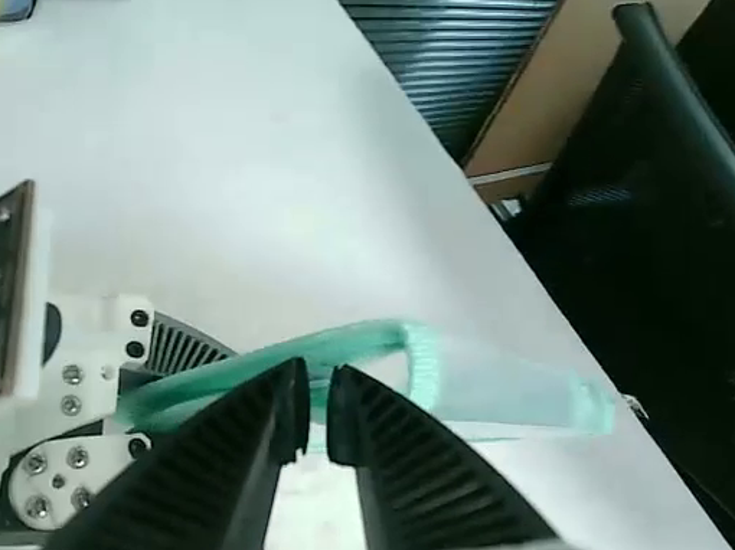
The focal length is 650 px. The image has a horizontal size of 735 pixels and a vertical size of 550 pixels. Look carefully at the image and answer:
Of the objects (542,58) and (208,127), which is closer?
(208,127)

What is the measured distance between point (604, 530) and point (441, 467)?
40.2 cm

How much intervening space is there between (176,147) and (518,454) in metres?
0.32

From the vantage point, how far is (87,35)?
0.49m

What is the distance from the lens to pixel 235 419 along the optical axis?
0.358 ft

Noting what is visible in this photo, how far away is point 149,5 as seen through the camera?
536 millimetres

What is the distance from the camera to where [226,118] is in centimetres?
50.3

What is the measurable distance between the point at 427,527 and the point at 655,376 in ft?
1.99

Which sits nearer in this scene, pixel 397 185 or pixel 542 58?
pixel 397 185

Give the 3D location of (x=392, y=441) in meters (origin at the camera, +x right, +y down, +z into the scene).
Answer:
(0.004, 0.027, 0.106)

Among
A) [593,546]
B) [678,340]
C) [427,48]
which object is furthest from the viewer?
[427,48]

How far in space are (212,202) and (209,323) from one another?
0.10m

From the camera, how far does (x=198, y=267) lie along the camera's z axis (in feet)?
1.38

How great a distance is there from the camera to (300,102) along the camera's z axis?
0.55 m

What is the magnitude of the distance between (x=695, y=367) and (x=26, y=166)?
54.8 cm

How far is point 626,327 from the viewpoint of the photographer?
2.161ft

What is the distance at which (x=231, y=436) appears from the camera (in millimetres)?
104

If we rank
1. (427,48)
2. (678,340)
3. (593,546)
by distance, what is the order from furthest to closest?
1. (427,48)
2. (678,340)
3. (593,546)

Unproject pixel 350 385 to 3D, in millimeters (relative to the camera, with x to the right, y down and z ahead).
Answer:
(-3, 21, 124)

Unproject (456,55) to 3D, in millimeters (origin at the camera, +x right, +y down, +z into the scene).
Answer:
(165, -410, 1216)

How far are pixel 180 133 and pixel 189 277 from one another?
0.410 ft

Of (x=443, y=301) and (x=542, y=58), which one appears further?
(x=542, y=58)

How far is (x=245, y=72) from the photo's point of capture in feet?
1.77
